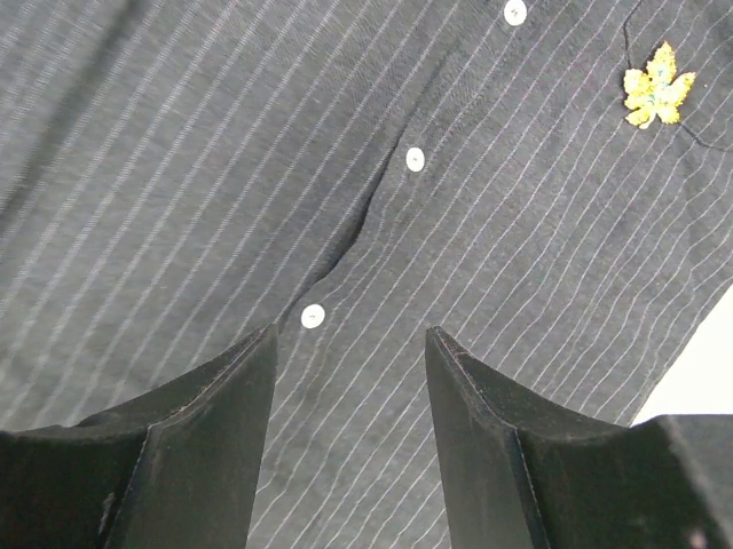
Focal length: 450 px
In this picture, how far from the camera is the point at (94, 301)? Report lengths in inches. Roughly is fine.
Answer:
Maybe 8 inches.
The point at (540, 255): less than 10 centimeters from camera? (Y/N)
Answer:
N.
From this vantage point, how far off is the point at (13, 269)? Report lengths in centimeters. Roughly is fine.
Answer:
Somewhere near 19 centimeters.
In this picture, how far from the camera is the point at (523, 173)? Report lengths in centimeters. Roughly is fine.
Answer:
I'd say 24 centimeters.
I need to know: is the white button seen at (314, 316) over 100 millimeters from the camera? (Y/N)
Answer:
Y.
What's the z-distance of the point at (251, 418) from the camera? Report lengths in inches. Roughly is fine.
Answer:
Approximately 5 inches.
